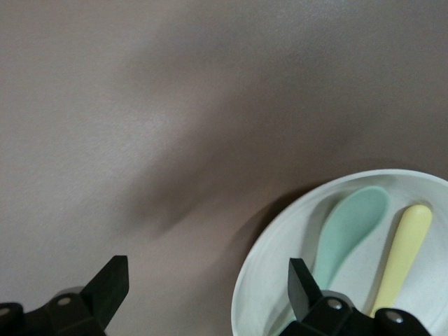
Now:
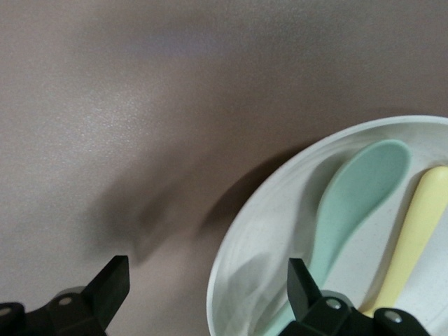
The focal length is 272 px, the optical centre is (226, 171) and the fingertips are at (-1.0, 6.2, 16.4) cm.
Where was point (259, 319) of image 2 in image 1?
[271, 327]
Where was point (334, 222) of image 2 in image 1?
[333, 247]
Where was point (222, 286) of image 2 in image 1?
[243, 297]
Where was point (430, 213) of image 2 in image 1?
[412, 242]
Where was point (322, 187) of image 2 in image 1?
[322, 219]
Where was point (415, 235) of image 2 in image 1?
[400, 259]
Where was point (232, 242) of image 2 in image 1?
[252, 261]
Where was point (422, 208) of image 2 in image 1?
[405, 238]
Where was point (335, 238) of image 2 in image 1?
[333, 260]
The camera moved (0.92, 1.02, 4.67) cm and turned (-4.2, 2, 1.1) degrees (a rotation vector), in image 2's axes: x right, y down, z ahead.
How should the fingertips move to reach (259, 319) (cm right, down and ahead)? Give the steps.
In image 1: (271, 327)
Lens distortion: small
With the camera's turn undone = (271, 327) rotated by (4.2, -2, -1.1) degrees = (262, 300)
Disparity in y = 300 - 319 = -19 px
Pixels from centre = 300 - 171 = 129 px
Depth = (focal length * move down - pixels from centre * move ahead) / disparity = (272 * 1.02 - 129 * 4.67) / (-19) = (277.44 - 602.43) / (-19) = -324.99 / (-19) = 17.1 cm
Right of the camera = (x - centre x) * depth / focal length = (259 - 226) * 17.1 / 272 = 2.1 cm
Down from the camera = (y - centre y) * depth / focal length = (319 - 171) * 17.1 / 272 = 9.3 cm
From the fingertips = (right, down, depth) - fingertips = (2.1, 9.3, 17.1) - (-1.0, 6.2, 16.4) = (3.1, 3.1, 0.7) cm
Would closing now pinch that exact spot? no
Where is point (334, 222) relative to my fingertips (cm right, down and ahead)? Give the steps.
In image 1: (333, 247)
Lens distortion: small, but the parallax is too slight for a reliable depth
Depth ~ 15.1 cm
Right of the camera = (x - centre x) * depth / focal length = (334 - 226) * 15.1 / 272 = 6.0 cm
Down from the camera = (y - centre y) * depth / focal length = (222 - 171) * 15.1 / 272 = 2.8 cm
From the fingertips = (right, down, depth) - fingertips = (6.0, 2.8, 15.1) - (-1.0, 6.2, 16.4) = (7.0, -3.4, -1.3) cm
Would closing now pinch that exact spot? no
